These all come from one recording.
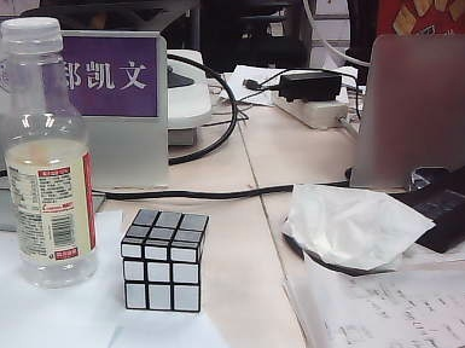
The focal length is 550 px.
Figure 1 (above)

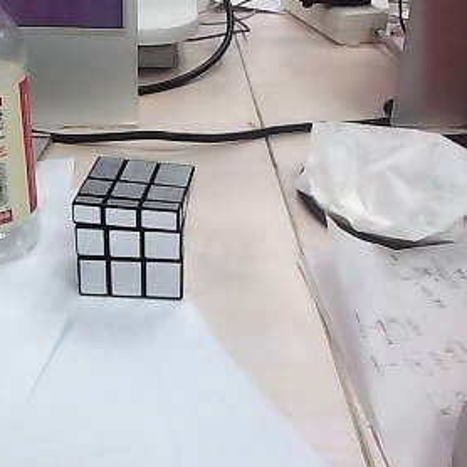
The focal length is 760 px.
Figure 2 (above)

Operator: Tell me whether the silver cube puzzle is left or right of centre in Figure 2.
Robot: left
